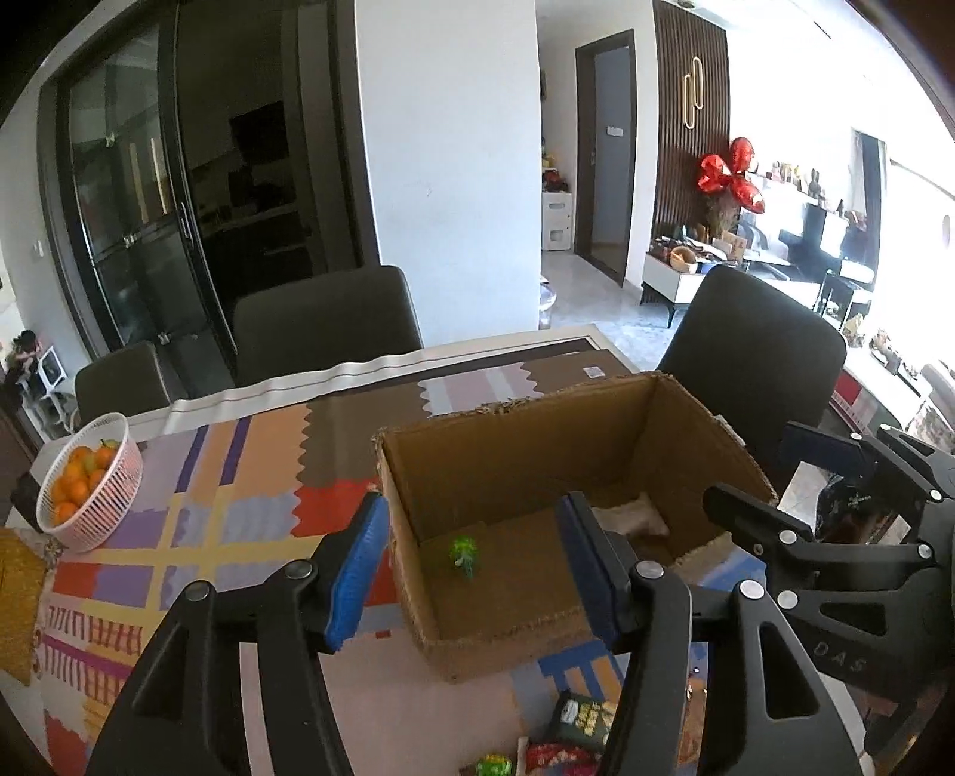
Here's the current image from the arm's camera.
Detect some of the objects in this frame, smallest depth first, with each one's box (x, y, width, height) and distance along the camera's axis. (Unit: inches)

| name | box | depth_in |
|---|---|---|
| green wrapped candy | [449, 536, 29, 43] | 11.2 |
| brown cardboard box | [377, 372, 398, 310] | 11.6 |
| black chair | [658, 266, 188, 231] | 21.7 |
| black chair | [233, 266, 189, 120] | 25.5 |
| red balloon | [729, 177, 36, 37] | 61.7 |
| red balloon | [697, 153, 34, 42] | 64.7 |
| white cabinet | [541, 192, 31, 58] | 119.9 |

